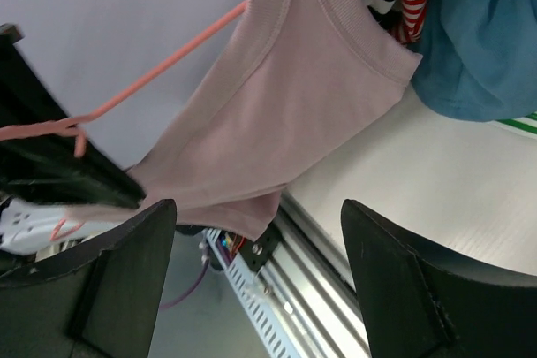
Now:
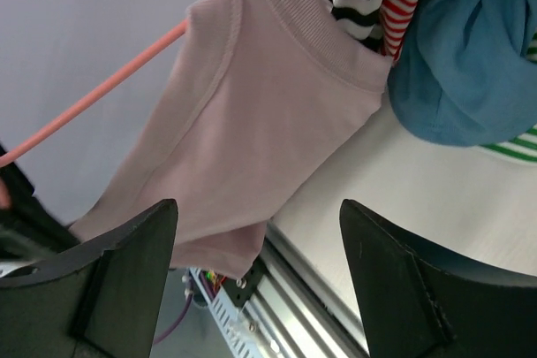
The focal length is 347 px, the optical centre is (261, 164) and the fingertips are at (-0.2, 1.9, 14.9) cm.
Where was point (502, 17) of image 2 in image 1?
out of view
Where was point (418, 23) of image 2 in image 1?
out of view
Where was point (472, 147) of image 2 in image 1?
[489, 122]
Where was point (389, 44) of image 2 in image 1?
[407, 18]
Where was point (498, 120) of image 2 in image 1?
[517, 96]
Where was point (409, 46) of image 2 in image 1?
[431, 19]
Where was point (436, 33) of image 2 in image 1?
[461, 6]
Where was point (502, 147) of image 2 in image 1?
[520, 122]
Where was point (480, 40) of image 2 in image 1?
[504, 15]
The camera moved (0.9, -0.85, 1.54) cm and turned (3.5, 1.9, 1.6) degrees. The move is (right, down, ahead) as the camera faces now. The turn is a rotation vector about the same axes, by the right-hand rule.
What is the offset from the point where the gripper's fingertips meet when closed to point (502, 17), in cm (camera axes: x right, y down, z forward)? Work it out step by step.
Match in image 1: out of view, so can't triangulate
Estimated depth ≈ 21.7 cm
Right of the camera ≈ 15.3 cm
Down from the camera ≈ -9.3 cm
From the fingertips = (right, down, depth) - fingertips = (15.3, -9.3, 21.7) - (-0.2, 1.9, 14.9) = (15.5, -11.2, 6.8) cm
Between the fingers? no
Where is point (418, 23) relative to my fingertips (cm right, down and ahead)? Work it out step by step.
Match in image 1: out of view, so can't triangulate
Estimated depth ≈ 27.2 cm
Right of the camera = (x - centre x) × depth / focal length = (418 - 261) × 27.2 / 347 = 12.3 cm
Down from the camera = (y - centre y) × depth / focal length = (23 - 164) × 27.2 / 347 = -11.1 cm
From the fingertips = (right, down, depth) - fingertips = (12.3, -11.1, 27.2) - (-0.2, 1.9, 14.9) = (12.5, -13.0, 12.3) cm
Between the fingers? no
